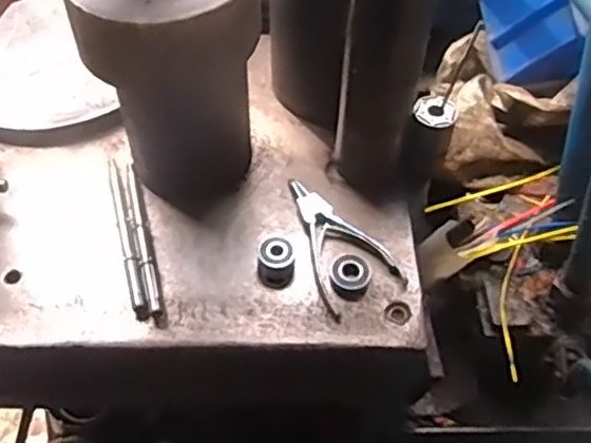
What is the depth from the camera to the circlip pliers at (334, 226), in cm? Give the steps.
Edges: (289, 179), (406, 285)
True size parallel to the image plane ≈ 13.6 cm
Size in pixels = √((406 − 289)² + (285 − 179)²) = 158 px
Focal length ≈ 700 px
Distance = focal length × true size ÷ size in pixels = 700 × 13.6 ÷ 158 = 60.3 cm
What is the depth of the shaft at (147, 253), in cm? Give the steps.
Edges: (129, 165), (158, 321)
True size parallel to the image plane ≈ 13.7 cm
Size in pixels = √((158 − 129)² + (321 − 165)²) = 159 px
Distance = focal length × true size ÷ size in pixels = 700 × 13.7 ÷ 159 = 60.3 cm
